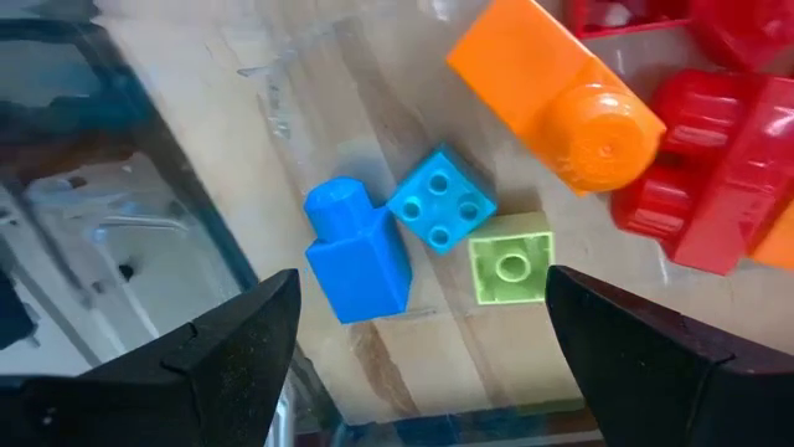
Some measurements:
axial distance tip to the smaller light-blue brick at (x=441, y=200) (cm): 5.7
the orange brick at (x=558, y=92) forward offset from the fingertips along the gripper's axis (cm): 2.7
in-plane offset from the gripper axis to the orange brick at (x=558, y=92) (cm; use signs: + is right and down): 3.7, -5.0
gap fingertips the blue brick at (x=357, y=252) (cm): 6.2
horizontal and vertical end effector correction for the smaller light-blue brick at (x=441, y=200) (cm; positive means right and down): 0.7, -0.7
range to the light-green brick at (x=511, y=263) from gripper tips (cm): 6.9
